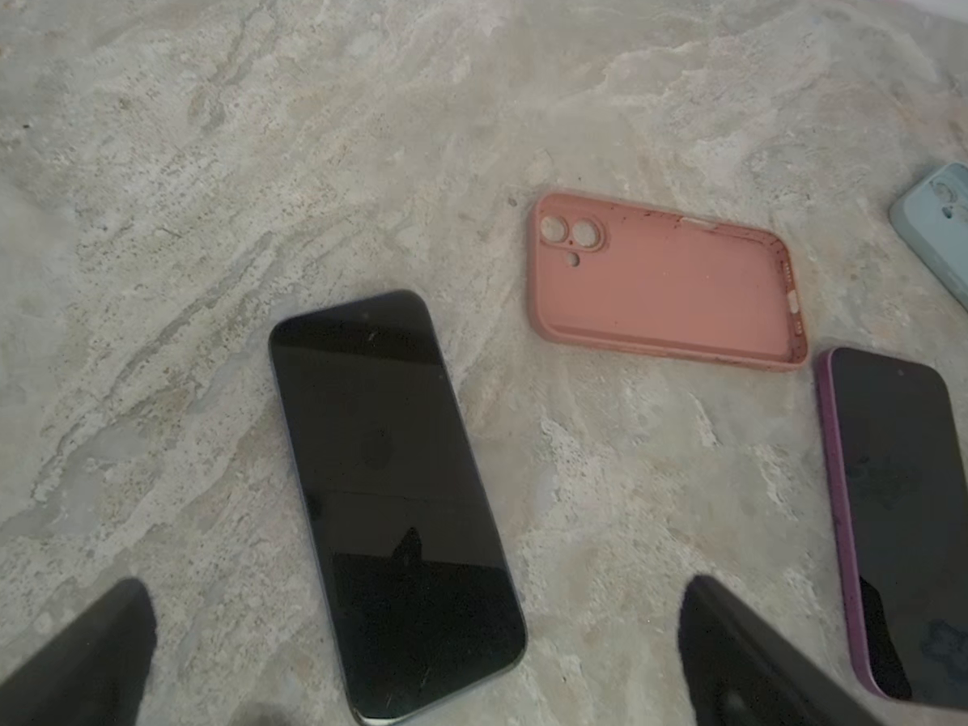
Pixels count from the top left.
**Question:** Dragging the purple-edged phone to the left in the image: toward the centre or away from the centre?
**Answer:** toward the centre

**Question:** Suppose the purple-edged phone is slid to the right in the camera's view while the gripper stays still. Relative to the gripper, is the purple-edged phone moving toward it or away from it?
**Answer:** away from it

**Question:** Poking the pink silicone phone case at [681, 286] so it moves toward the image's vertical centre line: left or right side?
**Answer:** right

**Question:** For someone behind the camera facing the same way, is the pink silicone phone case at [681, 286] on their left-hand side?
**Answer:** no

